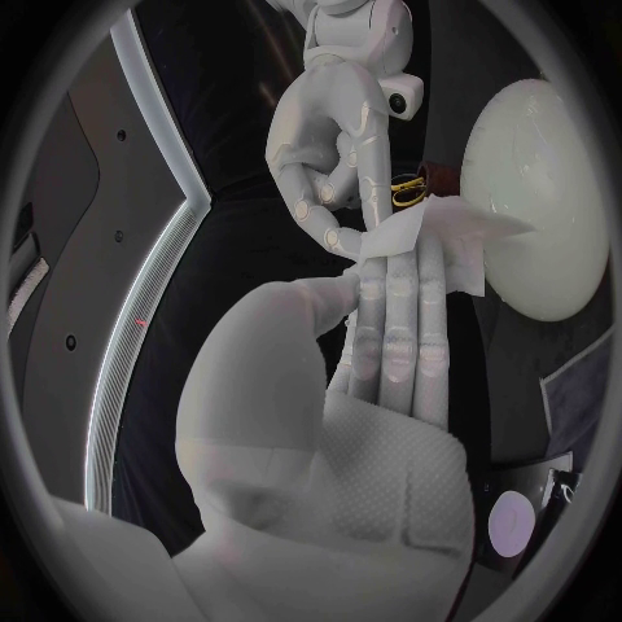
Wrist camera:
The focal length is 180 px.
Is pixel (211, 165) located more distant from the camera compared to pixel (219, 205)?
No.
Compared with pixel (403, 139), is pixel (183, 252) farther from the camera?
Yes.
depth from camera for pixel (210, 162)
About 1.088 metres.
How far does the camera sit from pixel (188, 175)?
About 1.050 metres.
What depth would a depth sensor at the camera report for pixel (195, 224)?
About 1.228 metres.
